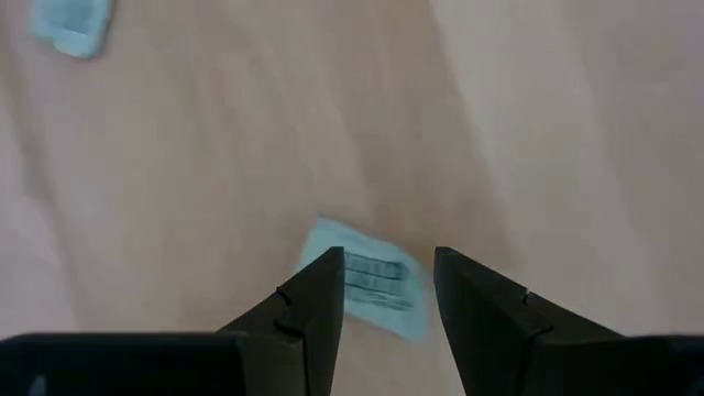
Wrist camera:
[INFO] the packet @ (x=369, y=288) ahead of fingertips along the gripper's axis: 2.6 cm
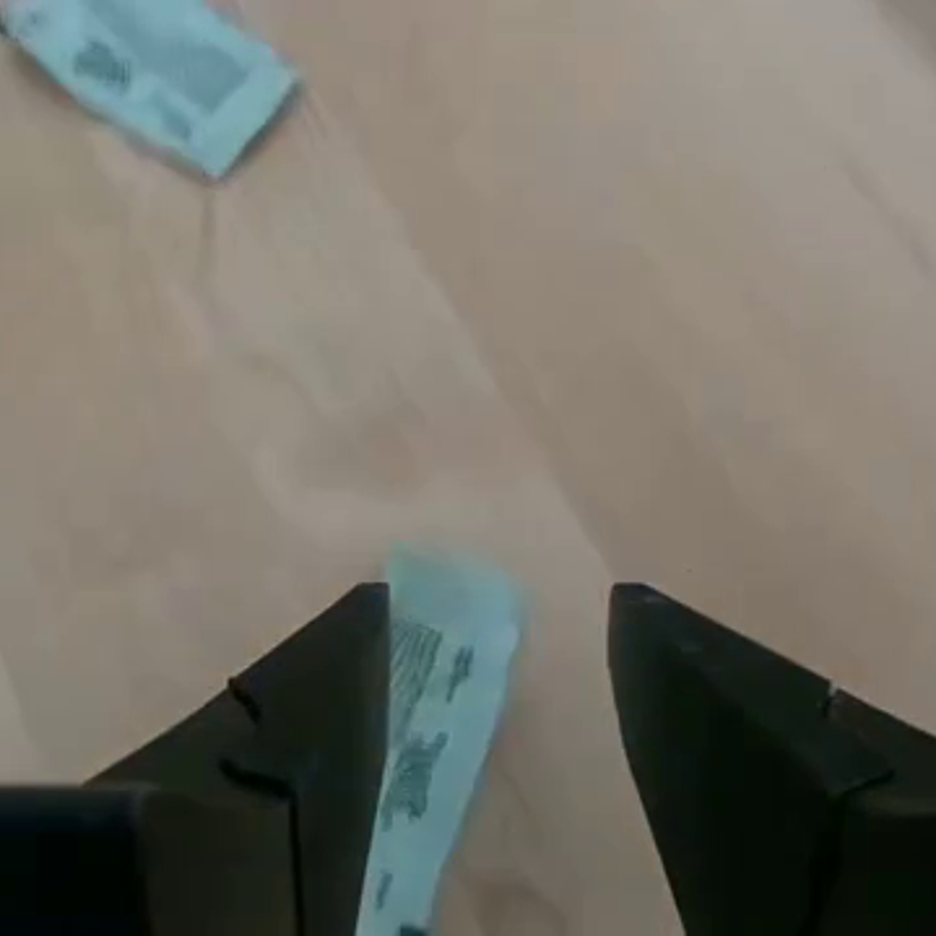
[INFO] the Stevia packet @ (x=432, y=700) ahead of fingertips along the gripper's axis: 1.6 cm
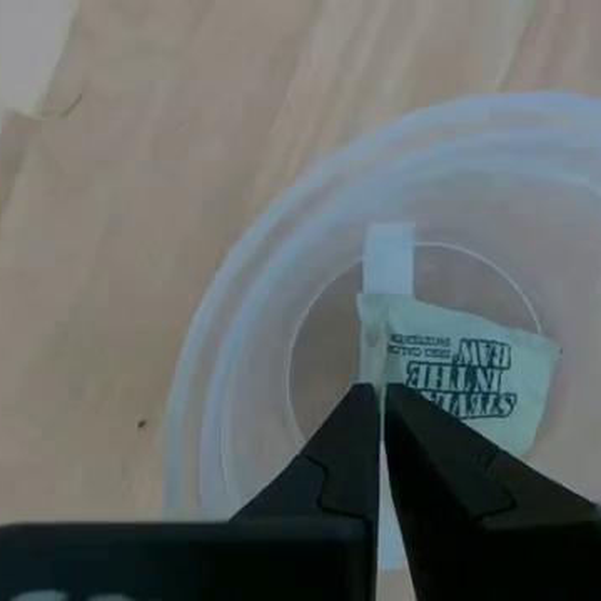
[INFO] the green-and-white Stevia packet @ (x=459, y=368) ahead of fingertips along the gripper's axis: 1.9 cm
